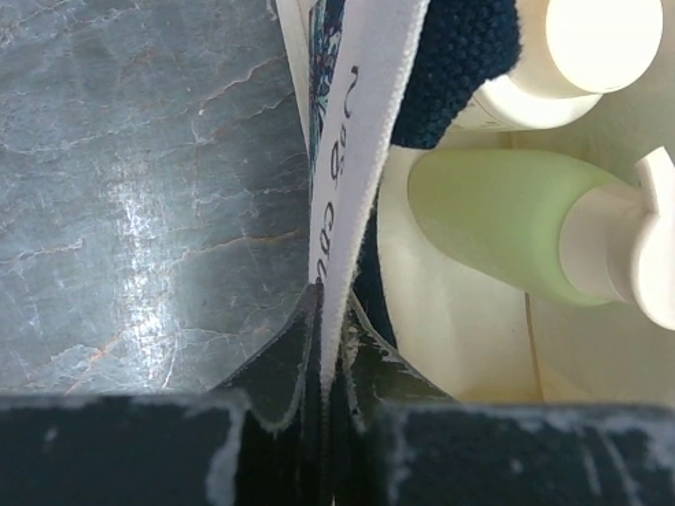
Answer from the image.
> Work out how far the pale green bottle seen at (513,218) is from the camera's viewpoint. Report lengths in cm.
22.4 centimetres.
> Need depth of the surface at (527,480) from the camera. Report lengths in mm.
31 millimetres.
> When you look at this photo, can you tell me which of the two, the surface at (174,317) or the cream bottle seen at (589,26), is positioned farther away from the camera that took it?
The surface at (174,317).
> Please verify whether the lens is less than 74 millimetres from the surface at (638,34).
No.
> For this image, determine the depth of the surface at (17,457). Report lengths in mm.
32 millimetres.
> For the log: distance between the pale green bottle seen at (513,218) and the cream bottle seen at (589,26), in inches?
3.1 inches.
